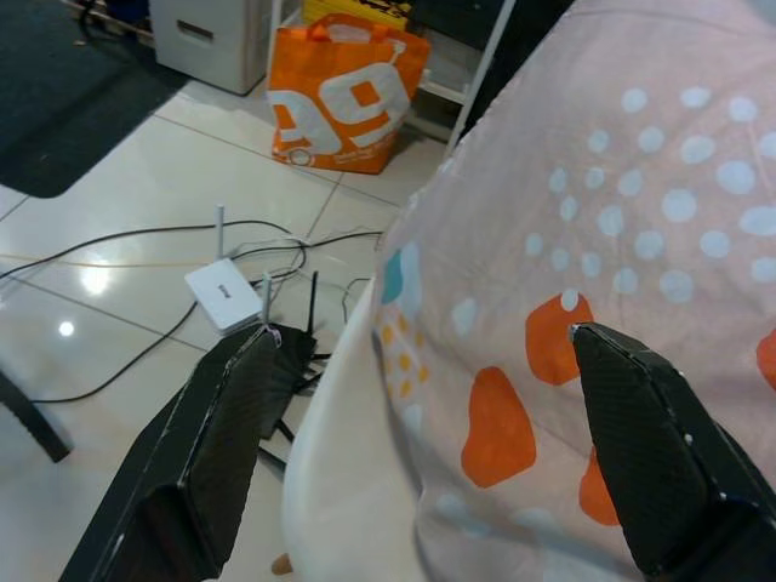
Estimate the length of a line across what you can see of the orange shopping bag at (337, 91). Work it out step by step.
Actual span ≈ 31.9 cm
Opposite edges: (271, 81), (408, 103)
Span in the image = √((408 − 271)² + (103 − 81)²) = 139 px
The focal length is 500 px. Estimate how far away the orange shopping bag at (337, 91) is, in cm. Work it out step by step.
Depth = focal length × actual span ÷ span in the image = 500 × 31.9 ÷ 139 = 114.7 cm
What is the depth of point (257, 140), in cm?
127.2
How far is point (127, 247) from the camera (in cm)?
101.5
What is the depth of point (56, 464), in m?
0.78
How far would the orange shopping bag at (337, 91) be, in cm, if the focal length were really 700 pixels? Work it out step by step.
Depth = focal length × actual span ÷ span in the image = 700 × 31.9 ÷ 139 = 160.6 cm
